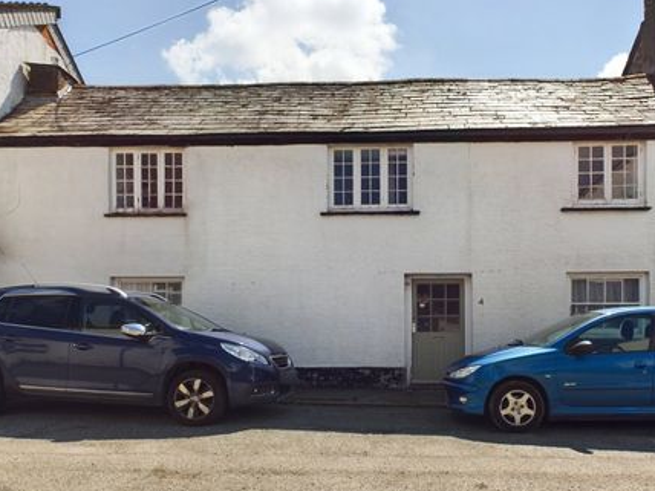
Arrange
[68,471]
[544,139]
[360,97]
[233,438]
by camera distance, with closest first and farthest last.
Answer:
[68,471], [233,438], [544,139], [360,97]

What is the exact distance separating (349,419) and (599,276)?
5097 mm

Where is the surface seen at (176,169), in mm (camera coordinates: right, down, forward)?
(-2642, -1359, 11918)

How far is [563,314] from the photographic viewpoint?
423 inches

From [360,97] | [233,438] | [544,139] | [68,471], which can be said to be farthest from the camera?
[360,97]

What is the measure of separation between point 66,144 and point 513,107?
8010mm

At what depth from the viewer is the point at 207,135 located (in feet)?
37.9

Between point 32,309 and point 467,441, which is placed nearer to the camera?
point 467,441

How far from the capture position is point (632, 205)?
10.6 metres

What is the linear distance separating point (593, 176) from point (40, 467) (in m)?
9.06

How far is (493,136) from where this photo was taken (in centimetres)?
1087

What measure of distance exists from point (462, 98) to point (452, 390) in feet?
21.5

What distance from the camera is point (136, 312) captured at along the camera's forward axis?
28.1 ft

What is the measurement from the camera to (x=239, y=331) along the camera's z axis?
11375 mm

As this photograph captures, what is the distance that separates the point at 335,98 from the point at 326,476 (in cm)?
866

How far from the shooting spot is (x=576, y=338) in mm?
7688

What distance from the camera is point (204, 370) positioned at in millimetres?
8262

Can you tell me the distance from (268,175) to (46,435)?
5.41m

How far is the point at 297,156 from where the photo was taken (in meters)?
11.4

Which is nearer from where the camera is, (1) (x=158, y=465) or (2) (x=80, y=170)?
(1) (x=158, y=465)

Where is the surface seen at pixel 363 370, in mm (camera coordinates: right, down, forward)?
(615, 2094, 11033)

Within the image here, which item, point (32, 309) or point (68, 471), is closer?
point (68, 471)

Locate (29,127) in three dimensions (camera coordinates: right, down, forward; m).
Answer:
(-5.40, -2.16, 12.54)
